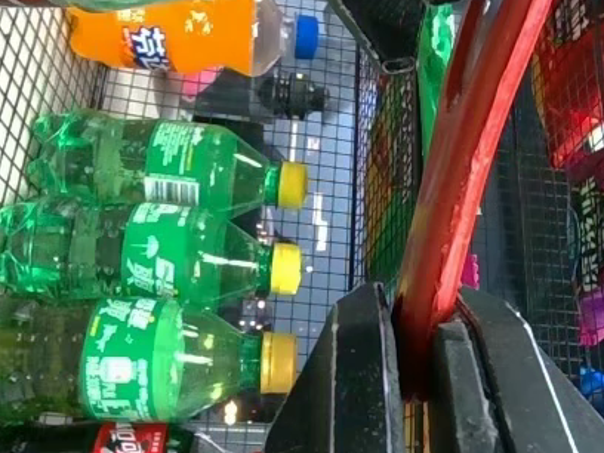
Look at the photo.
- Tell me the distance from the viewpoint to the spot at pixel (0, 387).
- 27.0 cm
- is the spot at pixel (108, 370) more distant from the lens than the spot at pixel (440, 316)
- yes
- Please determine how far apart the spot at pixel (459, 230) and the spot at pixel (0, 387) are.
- 26.0 cm
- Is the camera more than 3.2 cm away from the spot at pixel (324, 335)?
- yes
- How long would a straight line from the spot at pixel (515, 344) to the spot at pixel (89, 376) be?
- 23.6 cm
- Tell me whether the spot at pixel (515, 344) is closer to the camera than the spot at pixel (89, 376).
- yes
